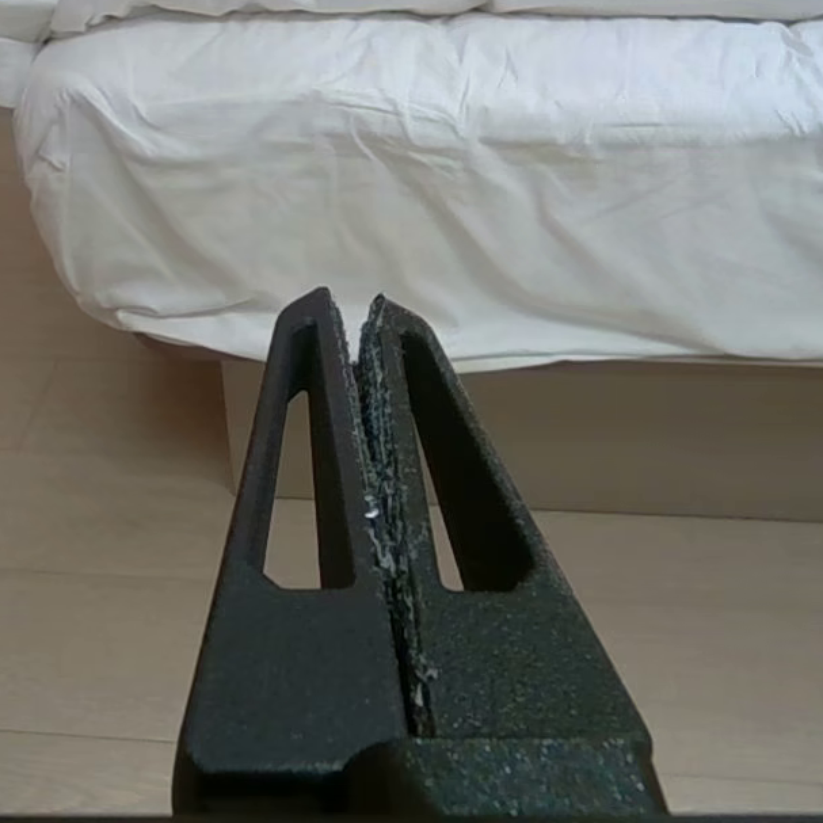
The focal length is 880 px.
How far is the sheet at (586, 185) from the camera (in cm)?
78.1
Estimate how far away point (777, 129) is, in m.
0.703
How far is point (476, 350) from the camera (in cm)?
83.2
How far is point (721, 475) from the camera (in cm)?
102.9
